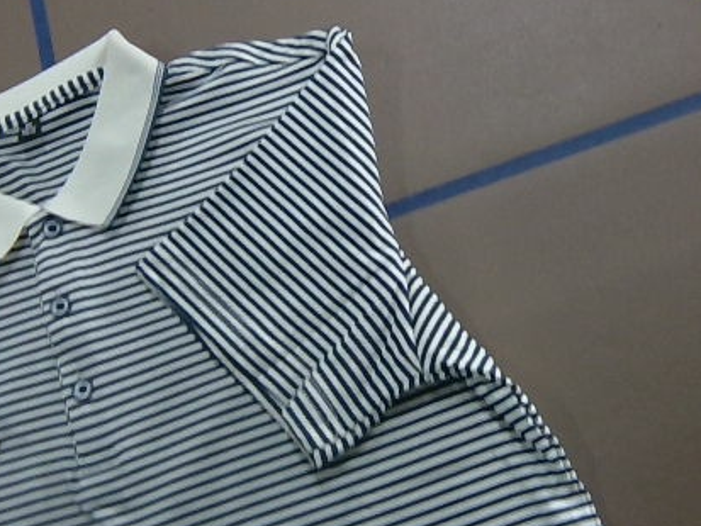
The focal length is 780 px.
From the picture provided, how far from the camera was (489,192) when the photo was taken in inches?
17.12

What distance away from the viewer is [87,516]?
43.5 centimetres

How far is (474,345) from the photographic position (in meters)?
0.40

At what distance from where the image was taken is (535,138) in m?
0.44

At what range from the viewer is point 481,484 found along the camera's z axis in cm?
39.1

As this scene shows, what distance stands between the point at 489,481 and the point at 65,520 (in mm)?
228

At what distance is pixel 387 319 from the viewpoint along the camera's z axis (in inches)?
16.20

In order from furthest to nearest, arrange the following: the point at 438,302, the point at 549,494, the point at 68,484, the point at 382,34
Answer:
the point at 382,34 > the point at 68,484 > the point at 438,302 > the point at 549,494

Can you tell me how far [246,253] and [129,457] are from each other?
0.13 m

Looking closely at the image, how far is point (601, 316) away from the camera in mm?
403

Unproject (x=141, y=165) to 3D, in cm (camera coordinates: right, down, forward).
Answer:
(-12.5, -5.9, 48.5)

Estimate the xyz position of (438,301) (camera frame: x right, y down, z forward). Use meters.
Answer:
(0.047, 0.020, 0.412)

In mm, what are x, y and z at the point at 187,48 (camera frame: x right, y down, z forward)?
(-103, -137, 507)

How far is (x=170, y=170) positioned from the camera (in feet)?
1.57

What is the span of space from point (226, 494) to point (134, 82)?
25.1cm

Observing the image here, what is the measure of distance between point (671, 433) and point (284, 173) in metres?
0.25

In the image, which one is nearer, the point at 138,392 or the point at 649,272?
the point at 649,272

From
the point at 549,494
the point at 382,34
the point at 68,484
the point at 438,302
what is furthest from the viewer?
the point at 382,34

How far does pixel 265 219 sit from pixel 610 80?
212mm

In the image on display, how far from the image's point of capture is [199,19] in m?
0.51

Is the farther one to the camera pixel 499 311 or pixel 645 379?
pixel 499 311

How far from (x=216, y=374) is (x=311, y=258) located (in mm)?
81

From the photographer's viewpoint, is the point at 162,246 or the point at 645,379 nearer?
the point at 645,379
